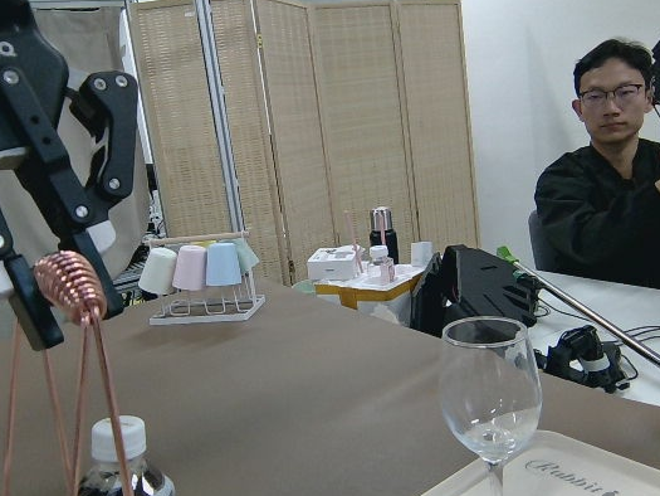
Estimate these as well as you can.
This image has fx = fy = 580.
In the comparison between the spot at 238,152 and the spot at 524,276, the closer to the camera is the spot at 524,276.
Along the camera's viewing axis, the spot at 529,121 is 10 ft out.
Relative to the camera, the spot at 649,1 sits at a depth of 8 ft.
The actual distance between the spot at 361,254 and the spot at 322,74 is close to 4 ft.
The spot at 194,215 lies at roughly 7 ft from the camera.
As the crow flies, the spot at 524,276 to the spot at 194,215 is 4 ft.
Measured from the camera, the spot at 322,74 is 8 ft away.
